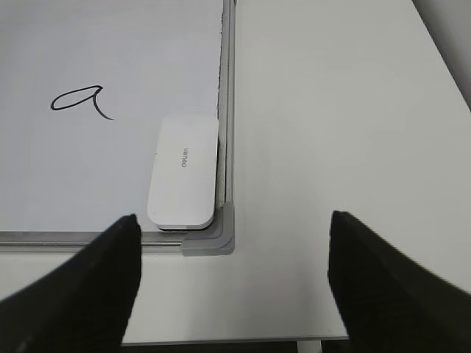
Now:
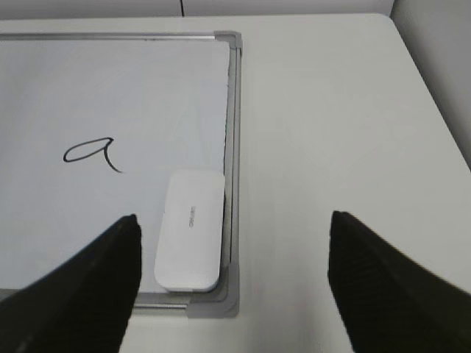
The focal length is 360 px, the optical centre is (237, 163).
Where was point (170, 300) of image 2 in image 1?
[164, 238]
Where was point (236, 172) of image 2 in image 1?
[230, 117]
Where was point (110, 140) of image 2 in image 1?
[99, 88]
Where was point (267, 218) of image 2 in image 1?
[262, 161]
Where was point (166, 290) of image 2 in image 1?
[160, 228]
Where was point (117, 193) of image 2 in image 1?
[108, 139]
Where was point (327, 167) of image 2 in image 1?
[324, 111]
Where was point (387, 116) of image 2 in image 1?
[386, 60]
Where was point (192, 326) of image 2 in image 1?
[187, 264]
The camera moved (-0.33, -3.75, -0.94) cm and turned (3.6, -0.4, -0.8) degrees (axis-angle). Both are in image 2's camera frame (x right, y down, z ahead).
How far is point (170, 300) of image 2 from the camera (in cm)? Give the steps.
Same point in image 1: (164, 238)
Lens distortion: small
Corrected for the turn = (164, 238) rotated by (-3.6, 0.4, 0.8) degrees = (164, 261)
Parallax in y = 261 - 300 = -39 px
Pixels from centre = 261 - 163 = 98 px
Depth = (focal length * move down - pixels from centre * move ahead) / parallax = (360 * (-3.75) - 98 * (-0.94)) / (-39) = (-1350 - (-92.12)) / (-39) = -1257.88 / (-39) = 32.3 cm
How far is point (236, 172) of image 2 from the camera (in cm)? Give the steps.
Same point in image 1: (230, 117)
Lens distortion: small
Corrected for the turn = (230, 117) rotated by (-3.6, 0.4, 0.8) degrees = (233, 140)
Parallax in y = 140 - 172 = -32 px
Pixels from centre = 140 - 163 = -23 px
Depth = (focal length * move down - pixels from centre * move ahead) / parallax = (360 * (-3.75) - (-23) * (-0.94)) / (-32) = (-1350 - 21.62) / (-32) = -1371.62 / (-32) = 42.9 cm
